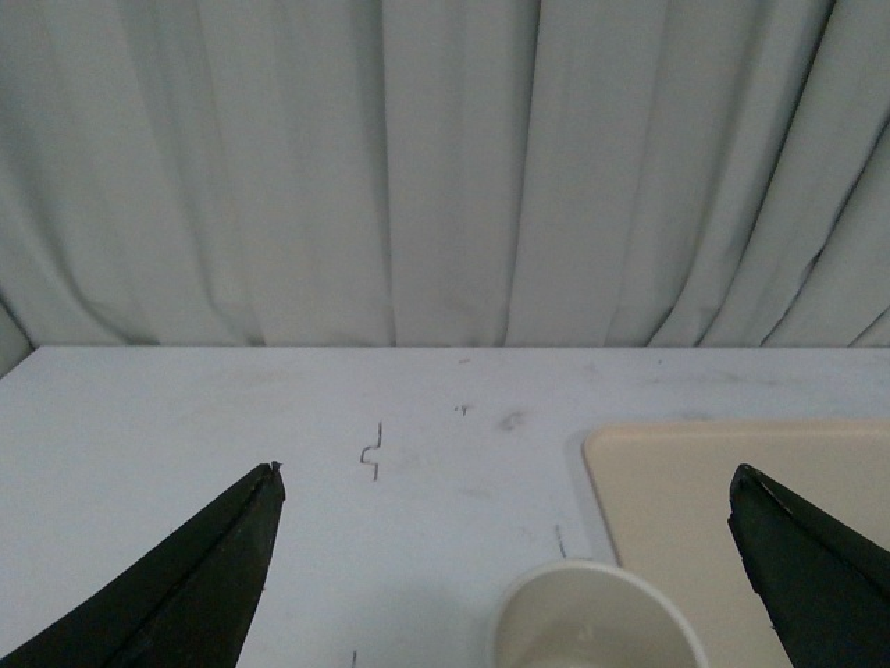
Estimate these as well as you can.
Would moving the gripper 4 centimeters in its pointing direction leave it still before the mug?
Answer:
Yes
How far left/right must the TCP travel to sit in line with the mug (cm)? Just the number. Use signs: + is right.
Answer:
7.0
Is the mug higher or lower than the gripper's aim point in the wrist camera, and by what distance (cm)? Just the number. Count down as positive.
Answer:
20.6
